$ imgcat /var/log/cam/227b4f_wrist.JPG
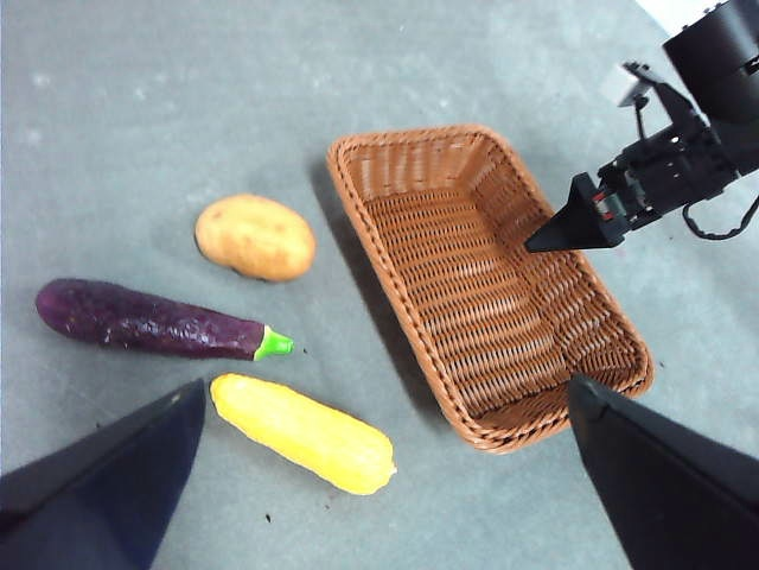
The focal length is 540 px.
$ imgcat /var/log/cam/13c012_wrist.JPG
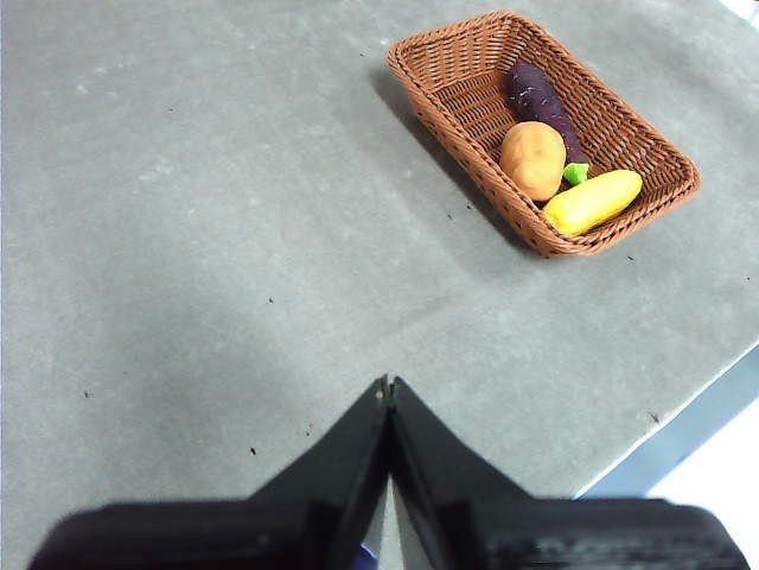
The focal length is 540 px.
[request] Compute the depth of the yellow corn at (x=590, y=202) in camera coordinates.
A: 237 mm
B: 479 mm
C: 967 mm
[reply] B: 479 mm
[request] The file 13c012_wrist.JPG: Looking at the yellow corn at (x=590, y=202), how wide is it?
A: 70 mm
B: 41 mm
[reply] B: 41 mm
